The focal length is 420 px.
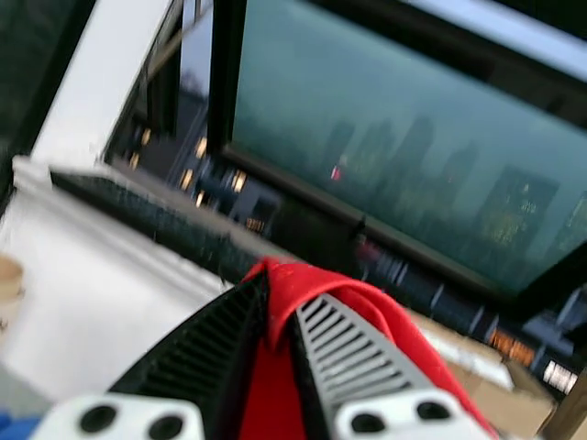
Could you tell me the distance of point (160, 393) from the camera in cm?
8.1

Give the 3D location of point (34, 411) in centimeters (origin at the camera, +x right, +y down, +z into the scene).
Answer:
(-34.2, 26.5, 56.5)

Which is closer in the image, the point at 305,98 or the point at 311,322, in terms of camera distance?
the point at 311,322

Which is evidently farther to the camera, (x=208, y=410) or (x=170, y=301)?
(x=170, y=301)

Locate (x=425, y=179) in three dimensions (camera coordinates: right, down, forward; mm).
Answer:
(260, -69, 787)

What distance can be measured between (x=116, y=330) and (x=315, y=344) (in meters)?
0.59

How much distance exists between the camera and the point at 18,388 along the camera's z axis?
0.59 meters

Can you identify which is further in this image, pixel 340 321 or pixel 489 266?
pixel 489 266

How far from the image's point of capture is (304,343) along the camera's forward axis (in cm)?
9.8

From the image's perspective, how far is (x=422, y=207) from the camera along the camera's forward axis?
2.695 ft

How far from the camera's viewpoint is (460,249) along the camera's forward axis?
82.6 cm

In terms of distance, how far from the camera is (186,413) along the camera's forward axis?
0.230 feet

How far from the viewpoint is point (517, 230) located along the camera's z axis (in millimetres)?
754

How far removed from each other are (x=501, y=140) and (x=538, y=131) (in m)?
0.06

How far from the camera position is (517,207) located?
730 millimetres

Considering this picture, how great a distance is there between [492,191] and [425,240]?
17.3 centimetres

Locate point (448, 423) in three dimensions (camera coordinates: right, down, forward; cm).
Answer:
(2.7, 3.5, 7.0)

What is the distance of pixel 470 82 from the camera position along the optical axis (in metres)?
0.64

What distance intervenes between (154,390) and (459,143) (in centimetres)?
72.6

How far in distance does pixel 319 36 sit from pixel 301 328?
68.7 cm

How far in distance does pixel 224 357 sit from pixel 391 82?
68.7 centimetres
